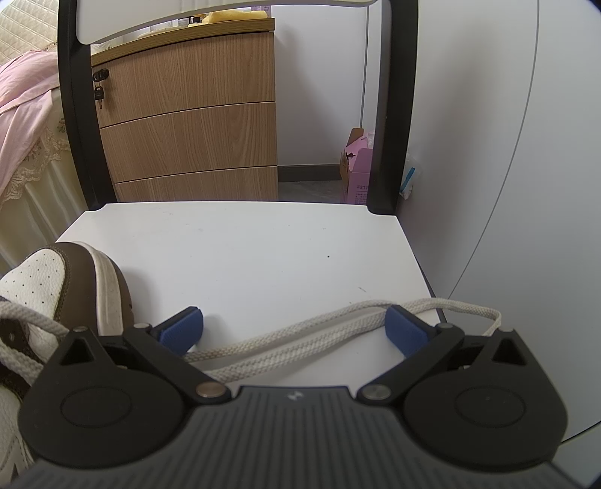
<question>Is the point at 479,231 located more distant from the camera compared to the point at 138,341?
1. No
2. Yes</question>
<answer>2.</answer>
<question>Estimate the distance that separates the point at 479,231 and the point at 309,137.
1. 75.7cm
2. 38.7cm</question>
<answer>1.</answer>
<question>What's the depth of the point at 426,240 in this frame?
1. 21.8cm
2. 13.2cm
3. 35.8cm
4. 58.9cm</question>
<answer>4.</answer>
<question>Camera-to-point at 209,342 range?
1. 31.9cm
2. 14.7cm
3. 3.1cm
4. 6.8cm</question>
<answer>2.</answer>
<question>From the camera, how far is the point at 314,395?
1. 21.2cm
2. 2.9cm
3. 10.9cm
4. 5.6cm</question>
<answer>4.</answer>
<question>which of the point at 309,137 and the point at 335,3 does the camera see from farther away
1. the point at 335,3
2. the point at 309,137</question>
<answer>2.</answer>
<question>Based on this photo, what's the distance between the point at 335,3 and the point at 426,240?
1. 26.1cm
2. 54.0cm
3. 12.7cm</question>
<answer>2.</answer>
<question>Can you measure the point at 314,395 to the point at 209,342?
1. 49.1cm
2. 29.5cm
3. 10.7cm
4. 17.8cm</question>
<answer>3.</answer>
